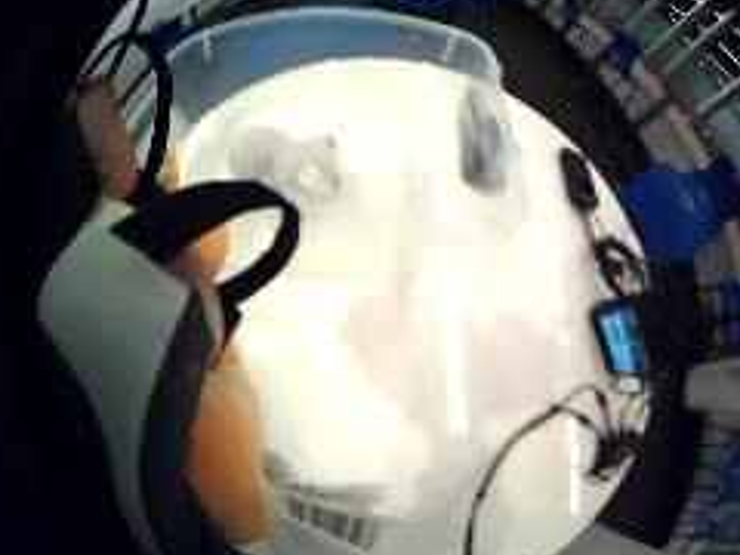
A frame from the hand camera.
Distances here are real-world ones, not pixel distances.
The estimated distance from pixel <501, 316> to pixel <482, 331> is 1.3 in.
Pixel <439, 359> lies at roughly 10.8 in from the camera.
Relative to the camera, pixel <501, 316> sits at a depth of 11.1 in.
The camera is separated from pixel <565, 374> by 10.0 in.
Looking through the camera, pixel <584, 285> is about 11.1 in away.
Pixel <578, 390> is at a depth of 9.6 in.
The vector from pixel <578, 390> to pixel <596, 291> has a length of 6.2 in.
